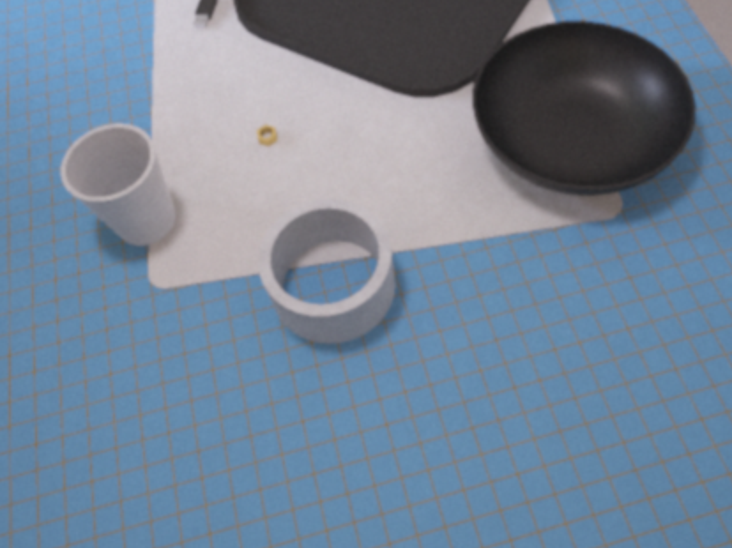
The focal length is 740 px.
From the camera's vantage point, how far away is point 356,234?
1.809ft

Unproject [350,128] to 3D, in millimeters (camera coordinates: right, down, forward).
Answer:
(-12, -123, 621)

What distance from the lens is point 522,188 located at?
579 mm

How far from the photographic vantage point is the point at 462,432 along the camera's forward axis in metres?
0.497

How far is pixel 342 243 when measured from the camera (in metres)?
0.570

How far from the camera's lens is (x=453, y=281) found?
0.549m

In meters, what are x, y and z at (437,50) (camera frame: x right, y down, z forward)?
(0.064, -0.199, 0.649)

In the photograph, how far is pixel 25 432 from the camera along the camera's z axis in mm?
524

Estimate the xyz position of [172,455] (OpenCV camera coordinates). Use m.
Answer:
(-0.130, 0.121, 0.508)

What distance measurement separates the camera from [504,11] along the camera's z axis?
2.180 ft

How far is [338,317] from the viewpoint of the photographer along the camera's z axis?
49.5 centimetres

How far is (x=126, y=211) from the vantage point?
529 millimetres
